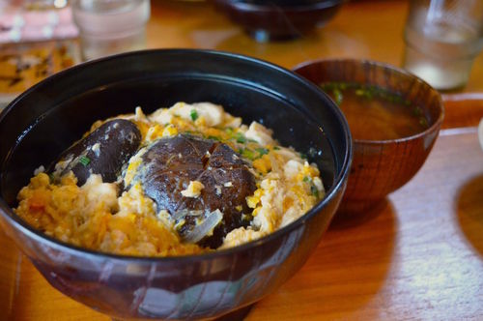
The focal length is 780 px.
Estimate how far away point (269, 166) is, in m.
0.427
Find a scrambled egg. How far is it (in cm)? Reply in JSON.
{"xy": [139, 213], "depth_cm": 39.0}
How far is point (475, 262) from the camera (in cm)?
45.5
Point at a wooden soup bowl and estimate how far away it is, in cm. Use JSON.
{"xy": [381, 154], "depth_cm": 44.4}
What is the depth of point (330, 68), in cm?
51.6
